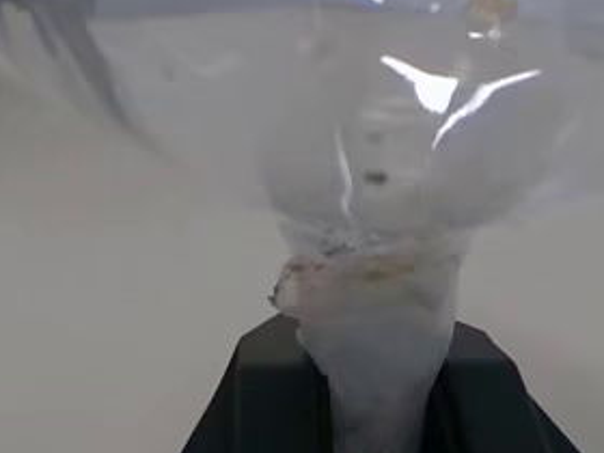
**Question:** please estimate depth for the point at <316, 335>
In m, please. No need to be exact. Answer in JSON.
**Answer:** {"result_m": 0.07}

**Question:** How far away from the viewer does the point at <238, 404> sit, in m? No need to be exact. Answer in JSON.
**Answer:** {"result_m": 0.07}

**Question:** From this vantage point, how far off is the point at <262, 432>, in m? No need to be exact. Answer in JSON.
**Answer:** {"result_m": 0.07}

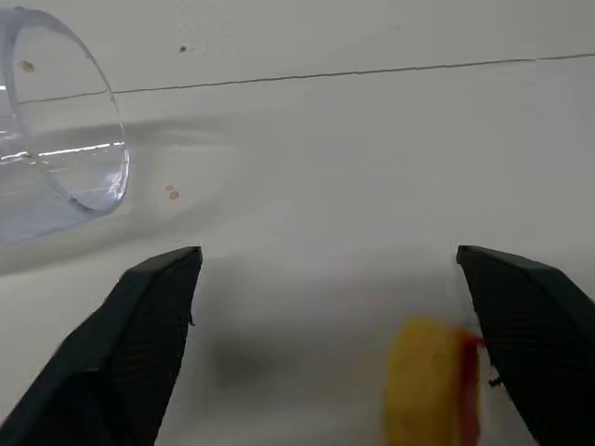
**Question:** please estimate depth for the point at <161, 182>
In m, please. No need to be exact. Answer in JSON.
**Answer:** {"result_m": 0.13}

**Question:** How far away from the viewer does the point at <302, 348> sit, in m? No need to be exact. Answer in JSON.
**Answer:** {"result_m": 0.09}

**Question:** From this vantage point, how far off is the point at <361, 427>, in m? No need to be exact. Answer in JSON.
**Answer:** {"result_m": 0.08}

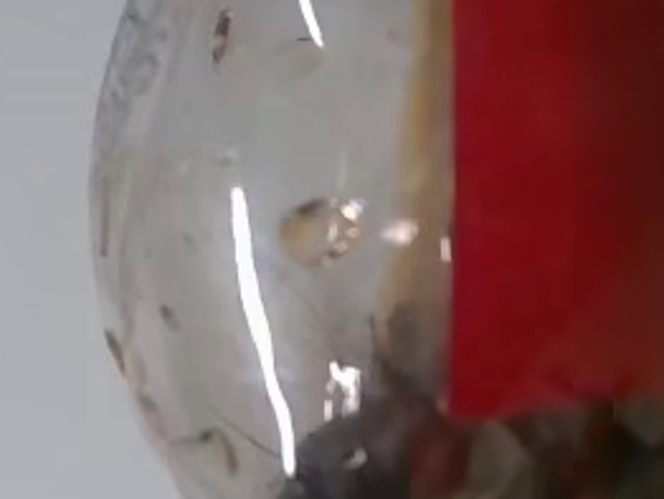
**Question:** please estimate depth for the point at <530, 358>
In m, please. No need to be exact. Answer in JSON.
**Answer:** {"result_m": 0.06}

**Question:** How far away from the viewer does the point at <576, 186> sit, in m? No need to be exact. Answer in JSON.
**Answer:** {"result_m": 0.07}

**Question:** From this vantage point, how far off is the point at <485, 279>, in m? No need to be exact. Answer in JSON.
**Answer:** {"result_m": 0.06}

